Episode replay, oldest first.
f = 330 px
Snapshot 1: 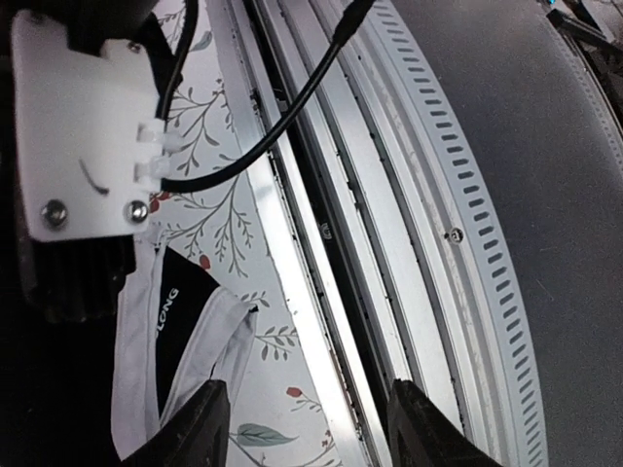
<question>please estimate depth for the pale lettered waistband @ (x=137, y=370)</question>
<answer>136 millimetres</answer>
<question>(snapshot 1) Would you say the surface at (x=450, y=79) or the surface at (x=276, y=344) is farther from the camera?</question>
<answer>the surface at (x=450, y=79)</answer>
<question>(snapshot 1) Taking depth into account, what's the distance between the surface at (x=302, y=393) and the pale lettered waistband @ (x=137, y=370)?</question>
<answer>90 millimetres</answer>
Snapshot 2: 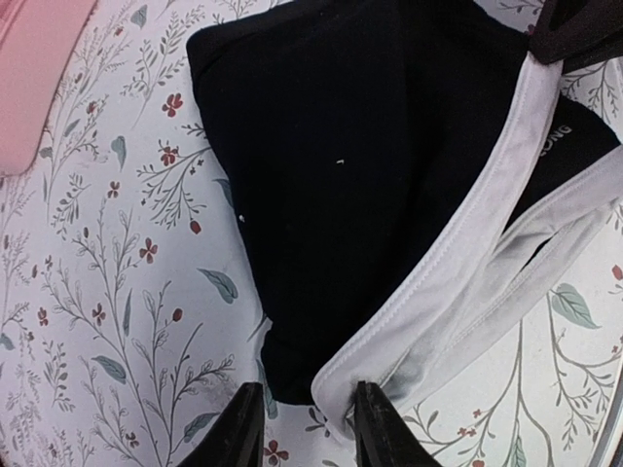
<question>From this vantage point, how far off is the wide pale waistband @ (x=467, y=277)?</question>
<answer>114 millimetres</answer>
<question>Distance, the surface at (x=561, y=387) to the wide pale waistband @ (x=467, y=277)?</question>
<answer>84 millimetres</answer>
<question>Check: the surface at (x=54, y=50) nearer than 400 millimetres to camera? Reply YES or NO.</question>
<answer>YES</answer>
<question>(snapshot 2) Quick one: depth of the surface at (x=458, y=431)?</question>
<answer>125 millimetres</answer>
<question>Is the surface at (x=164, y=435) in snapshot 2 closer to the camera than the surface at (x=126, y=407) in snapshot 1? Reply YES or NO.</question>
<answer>NO</answer>
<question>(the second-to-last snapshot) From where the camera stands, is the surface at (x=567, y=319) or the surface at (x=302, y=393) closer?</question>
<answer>the surface at (x=302, y=393)</answer>
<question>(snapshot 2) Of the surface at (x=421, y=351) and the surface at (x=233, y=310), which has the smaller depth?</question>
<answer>the surface at (x=421, y=351)</answer>
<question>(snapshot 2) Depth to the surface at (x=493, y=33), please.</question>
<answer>130 millimetres</answer>
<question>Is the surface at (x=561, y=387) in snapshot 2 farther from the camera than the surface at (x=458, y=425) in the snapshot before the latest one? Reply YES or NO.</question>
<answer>NO</answer>
